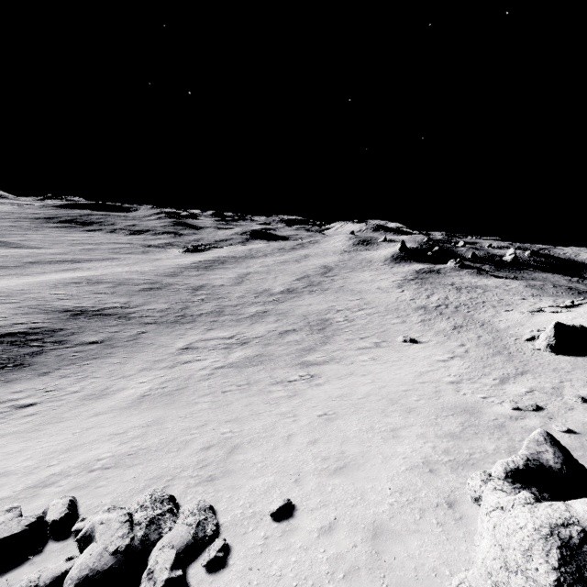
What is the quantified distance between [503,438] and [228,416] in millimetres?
11412

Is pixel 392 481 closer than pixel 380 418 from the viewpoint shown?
Yes

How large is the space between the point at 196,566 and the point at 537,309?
36758 millimetres

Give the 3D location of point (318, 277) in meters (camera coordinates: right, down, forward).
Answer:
(5.13, -3.27, 59.75)

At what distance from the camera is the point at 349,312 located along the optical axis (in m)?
38.6

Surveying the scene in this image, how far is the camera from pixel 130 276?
5631 centimetres

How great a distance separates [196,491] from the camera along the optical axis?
9.02 metres

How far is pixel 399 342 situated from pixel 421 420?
590 inches

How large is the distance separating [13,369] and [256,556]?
77.6 ft

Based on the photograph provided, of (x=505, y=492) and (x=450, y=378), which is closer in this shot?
(x=505, y=492)

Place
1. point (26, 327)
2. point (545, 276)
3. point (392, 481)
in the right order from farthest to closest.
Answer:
point (545, 276)
point (26, 327)
point (392, 481)

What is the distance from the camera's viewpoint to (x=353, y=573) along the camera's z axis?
5973 mm

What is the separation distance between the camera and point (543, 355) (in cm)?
2106

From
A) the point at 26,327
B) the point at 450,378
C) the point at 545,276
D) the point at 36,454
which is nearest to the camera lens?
the point at 36,454

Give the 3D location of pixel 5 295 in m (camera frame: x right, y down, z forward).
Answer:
(-35.69, 0.28, 36.31)

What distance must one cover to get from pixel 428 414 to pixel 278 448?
23.0 ft

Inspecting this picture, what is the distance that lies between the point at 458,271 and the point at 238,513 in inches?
2586

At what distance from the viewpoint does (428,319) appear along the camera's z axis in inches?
1298

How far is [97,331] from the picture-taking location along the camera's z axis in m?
28.9

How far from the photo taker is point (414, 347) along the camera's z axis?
2533cm

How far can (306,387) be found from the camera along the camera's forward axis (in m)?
17.5

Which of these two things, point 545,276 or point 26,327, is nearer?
point 26,327

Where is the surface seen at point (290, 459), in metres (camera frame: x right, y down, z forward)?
(-0.11, 5.86, 10.34)
